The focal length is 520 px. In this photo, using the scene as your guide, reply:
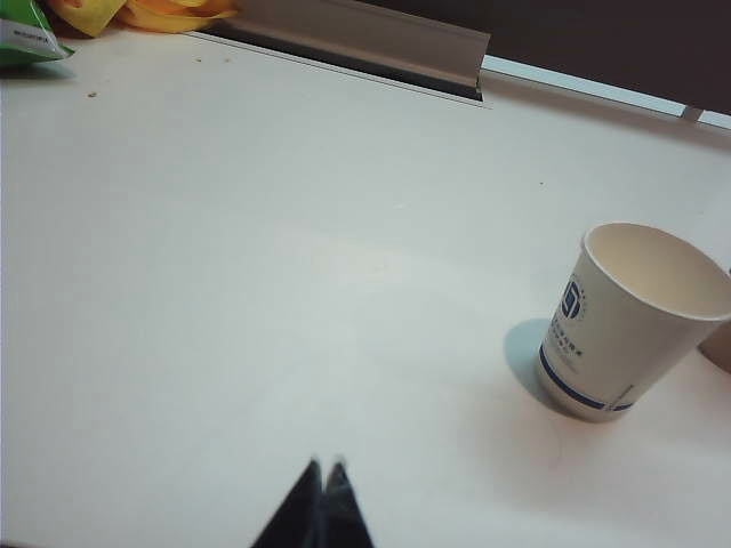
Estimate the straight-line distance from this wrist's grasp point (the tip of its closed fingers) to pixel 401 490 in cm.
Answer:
13.9

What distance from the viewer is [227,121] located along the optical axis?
458mm

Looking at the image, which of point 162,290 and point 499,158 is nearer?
point 162,290

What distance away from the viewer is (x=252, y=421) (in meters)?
0.233

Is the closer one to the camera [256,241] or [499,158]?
[256,241]

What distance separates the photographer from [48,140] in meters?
0.377

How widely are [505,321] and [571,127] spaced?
39.6 cm

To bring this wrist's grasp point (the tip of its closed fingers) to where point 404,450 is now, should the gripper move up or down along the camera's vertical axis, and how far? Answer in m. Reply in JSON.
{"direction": "down", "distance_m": 0.042}

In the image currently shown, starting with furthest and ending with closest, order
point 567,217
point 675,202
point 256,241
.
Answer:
1. point 675,202
2. point 567,217
3. point 256,241

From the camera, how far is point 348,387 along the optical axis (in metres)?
0.257

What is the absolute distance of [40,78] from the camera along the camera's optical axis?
0.452m

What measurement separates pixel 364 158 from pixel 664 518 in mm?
338

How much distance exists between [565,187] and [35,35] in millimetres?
488

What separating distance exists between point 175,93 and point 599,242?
0.401 m

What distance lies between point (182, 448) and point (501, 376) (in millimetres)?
165

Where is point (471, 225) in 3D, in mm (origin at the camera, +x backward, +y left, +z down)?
(-402, -75, -39)

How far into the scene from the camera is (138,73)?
19.61 inches

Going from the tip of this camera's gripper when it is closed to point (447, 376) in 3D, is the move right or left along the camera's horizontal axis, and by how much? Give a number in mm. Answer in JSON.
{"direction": "right", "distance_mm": 48}

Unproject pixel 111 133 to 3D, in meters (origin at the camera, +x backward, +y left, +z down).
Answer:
(-0.403, 0.204, -0.110)

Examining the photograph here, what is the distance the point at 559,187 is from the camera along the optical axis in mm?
486

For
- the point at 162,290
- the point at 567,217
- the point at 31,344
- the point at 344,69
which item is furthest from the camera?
the point at 344,69

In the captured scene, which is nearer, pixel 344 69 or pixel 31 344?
pixel 31 344

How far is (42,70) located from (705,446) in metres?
0.578

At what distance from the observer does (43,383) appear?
227 millimetres

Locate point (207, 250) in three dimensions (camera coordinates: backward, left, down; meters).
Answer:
(-0.317, 0.103, -0.015)

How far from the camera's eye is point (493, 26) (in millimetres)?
691

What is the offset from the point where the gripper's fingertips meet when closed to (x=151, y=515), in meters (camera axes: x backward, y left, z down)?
(-0.099, 0.074, 0.051)
